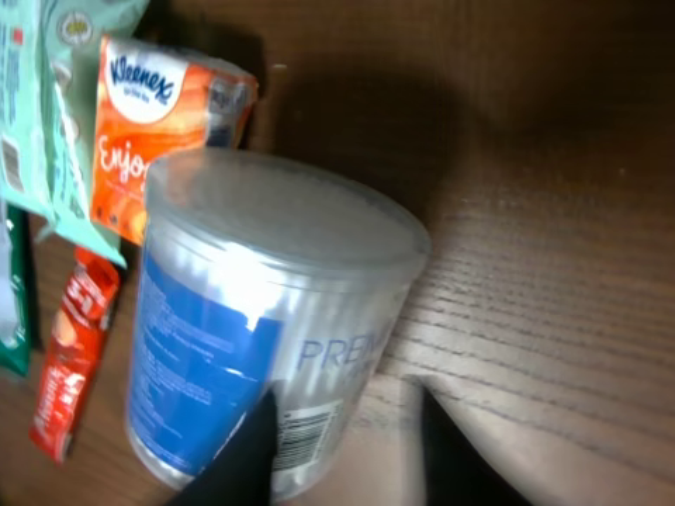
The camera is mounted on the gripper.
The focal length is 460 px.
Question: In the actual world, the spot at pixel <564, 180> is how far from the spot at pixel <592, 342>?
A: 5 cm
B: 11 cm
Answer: A

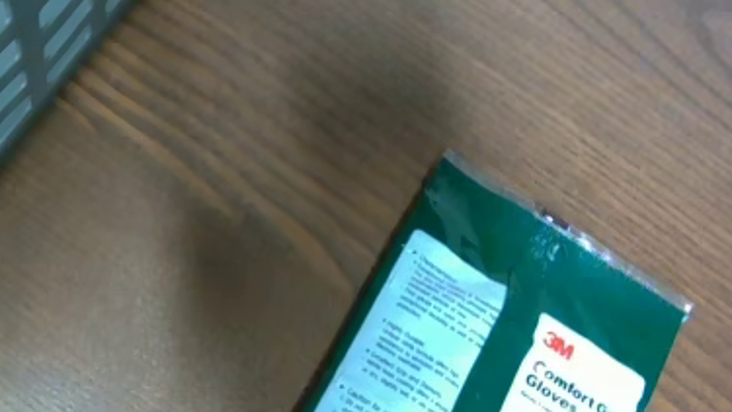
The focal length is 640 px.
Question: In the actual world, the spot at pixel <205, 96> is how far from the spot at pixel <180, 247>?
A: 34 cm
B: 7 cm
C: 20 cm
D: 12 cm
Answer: B

